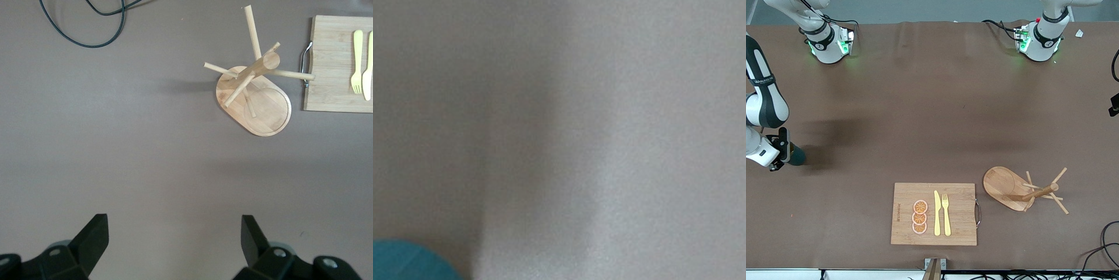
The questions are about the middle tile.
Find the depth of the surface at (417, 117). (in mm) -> It's about 213 mm away.
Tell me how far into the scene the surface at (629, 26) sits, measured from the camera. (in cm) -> I'd say 22.2 cm.
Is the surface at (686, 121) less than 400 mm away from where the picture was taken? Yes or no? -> yes
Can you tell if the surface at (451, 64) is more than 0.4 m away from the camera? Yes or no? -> no
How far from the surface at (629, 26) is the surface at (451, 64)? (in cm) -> 7.2 cm
